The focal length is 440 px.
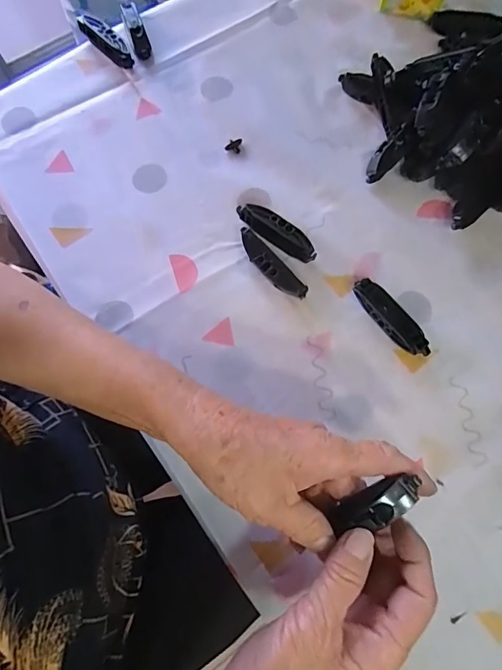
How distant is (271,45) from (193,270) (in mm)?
268

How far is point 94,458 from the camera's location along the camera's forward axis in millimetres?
402

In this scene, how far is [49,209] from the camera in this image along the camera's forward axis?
1.332ft

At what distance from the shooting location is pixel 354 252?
1.278ft

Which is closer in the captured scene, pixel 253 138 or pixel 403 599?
pixel 403 599

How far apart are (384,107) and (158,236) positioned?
250 mm

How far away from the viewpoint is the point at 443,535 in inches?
12.89

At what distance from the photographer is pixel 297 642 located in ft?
0.72

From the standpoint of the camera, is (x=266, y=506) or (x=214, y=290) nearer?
(x=266, y=506)

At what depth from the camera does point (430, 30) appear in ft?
1.50

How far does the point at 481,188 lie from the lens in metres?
0.38

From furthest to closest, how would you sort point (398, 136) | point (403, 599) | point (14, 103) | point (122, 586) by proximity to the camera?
point (14, 103), point (398, 136), point (122, 586), point (403, 599)

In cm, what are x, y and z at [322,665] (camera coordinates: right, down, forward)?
(3.6, 16.3, 21.9)

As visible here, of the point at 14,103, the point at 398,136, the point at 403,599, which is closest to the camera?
the point at 403,599

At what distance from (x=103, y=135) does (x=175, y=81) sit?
95mm

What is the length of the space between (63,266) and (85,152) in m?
0.12

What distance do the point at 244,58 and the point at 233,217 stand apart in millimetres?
188

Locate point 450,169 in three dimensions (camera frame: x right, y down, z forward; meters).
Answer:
(0.183, -0.151, 0.389)

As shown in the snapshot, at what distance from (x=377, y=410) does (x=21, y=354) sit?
0.855 ft

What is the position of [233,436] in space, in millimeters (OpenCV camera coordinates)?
(-9, 56, 244)

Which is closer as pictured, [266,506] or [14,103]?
[266,506]

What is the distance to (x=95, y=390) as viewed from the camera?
0.26 metres

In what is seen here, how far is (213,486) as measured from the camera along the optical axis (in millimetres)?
245
